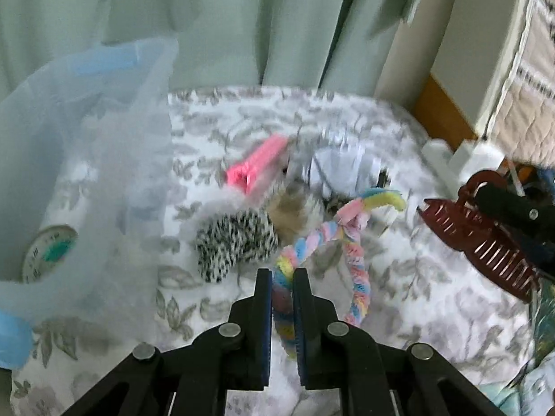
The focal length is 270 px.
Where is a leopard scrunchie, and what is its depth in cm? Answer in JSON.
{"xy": [235, 245], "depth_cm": 23.5}
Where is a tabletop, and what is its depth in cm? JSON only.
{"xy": [405, 301], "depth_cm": 25.8}
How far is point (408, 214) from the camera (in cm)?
33.6
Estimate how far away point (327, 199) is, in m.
0.299
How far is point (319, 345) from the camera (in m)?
0.074
